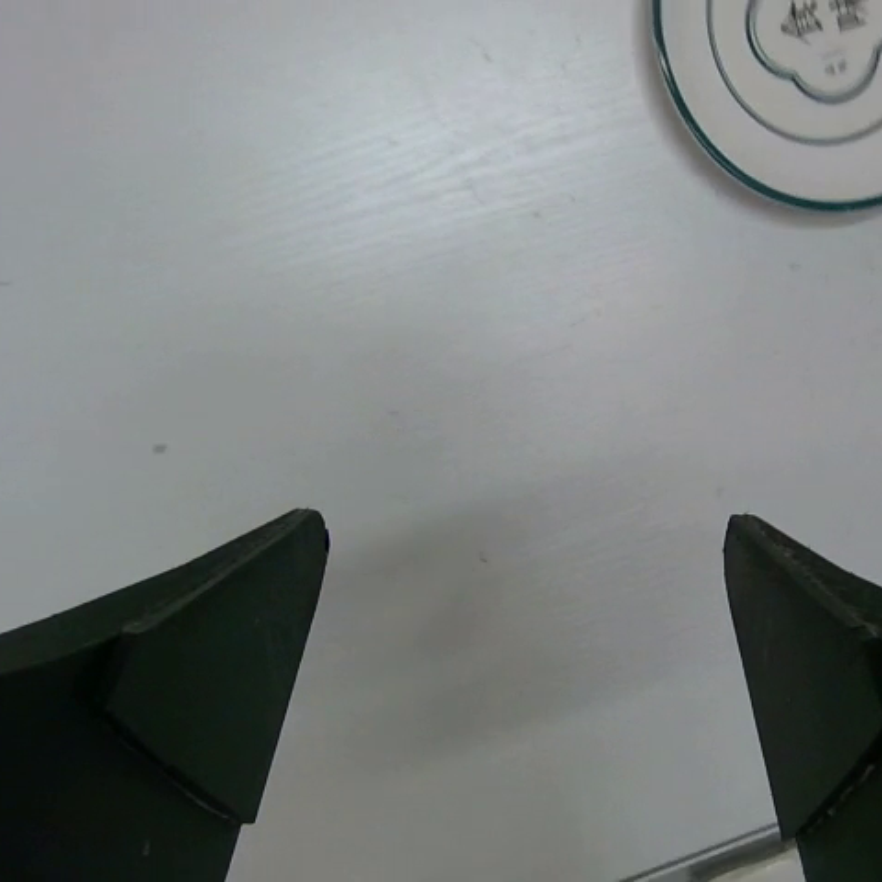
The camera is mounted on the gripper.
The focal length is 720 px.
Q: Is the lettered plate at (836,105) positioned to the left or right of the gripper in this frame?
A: right
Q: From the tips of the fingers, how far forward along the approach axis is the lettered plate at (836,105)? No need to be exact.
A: 26 centimeters
